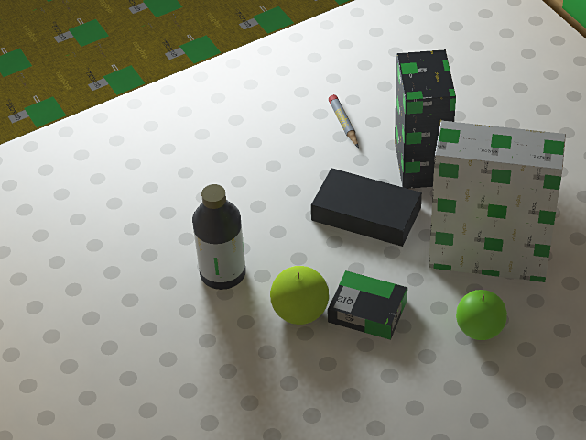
From where the picture was taken, the box at x=367, y=304 is about 1.73 meters away.
The point at x=224, y=258 lies at roughly 1.75 meters from the camera.
From where the picture was taken, the marker at x=343, y=118 is about 1.98 meters away.
A straight line from the box at x=367, y=304 to the marker at x=343, y=118 would be 0.36 meters long.
Going straight from the point at x=345, y=176 to the point at x=265, y=422 covers 0.39 meters.
